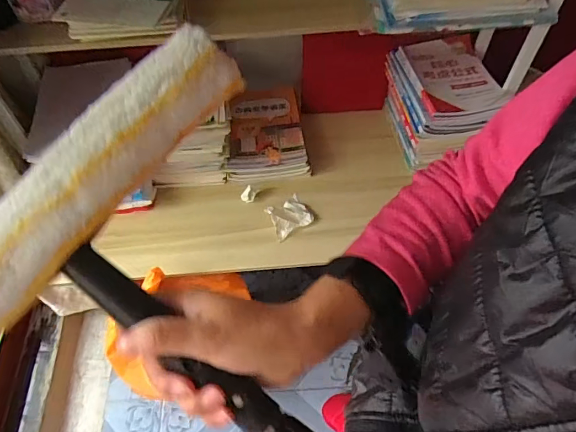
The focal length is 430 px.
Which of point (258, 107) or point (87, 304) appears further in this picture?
point (87, 304)

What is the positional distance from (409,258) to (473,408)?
0.413 ft

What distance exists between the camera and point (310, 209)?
111.6 centimetres

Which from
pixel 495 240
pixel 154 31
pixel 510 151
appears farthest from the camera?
pixel 154 31

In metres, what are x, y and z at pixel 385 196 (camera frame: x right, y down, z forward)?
(0.259, -0.050, 1.143)

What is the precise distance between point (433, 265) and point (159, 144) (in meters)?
0.23

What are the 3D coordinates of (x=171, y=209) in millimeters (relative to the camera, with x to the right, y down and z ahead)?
(-312, -17, 1154)

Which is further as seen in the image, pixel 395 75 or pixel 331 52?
pixel 395 75

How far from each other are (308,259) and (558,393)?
85.0 cm

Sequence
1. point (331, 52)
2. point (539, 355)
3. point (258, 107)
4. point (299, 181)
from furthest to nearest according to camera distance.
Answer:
1. point (258, 107)
2. point (299, 181)
3. point (331, 52)
4. point (539, 355)

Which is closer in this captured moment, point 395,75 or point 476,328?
point 476,328

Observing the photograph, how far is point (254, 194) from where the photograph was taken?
3.685 ft

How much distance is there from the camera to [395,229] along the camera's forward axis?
1.122 ft

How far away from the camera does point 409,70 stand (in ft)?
3.65

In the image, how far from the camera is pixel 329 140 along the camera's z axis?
121.6cm

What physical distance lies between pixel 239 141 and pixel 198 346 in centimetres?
95.8

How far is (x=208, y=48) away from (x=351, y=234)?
2.671 ft

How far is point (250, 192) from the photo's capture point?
1.12 meters

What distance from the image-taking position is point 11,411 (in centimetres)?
127.4

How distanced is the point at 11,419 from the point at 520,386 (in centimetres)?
150.0

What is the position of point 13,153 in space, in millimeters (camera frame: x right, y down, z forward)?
(-616, -141, 970)

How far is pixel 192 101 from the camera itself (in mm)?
297

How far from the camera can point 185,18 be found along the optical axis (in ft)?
2.83
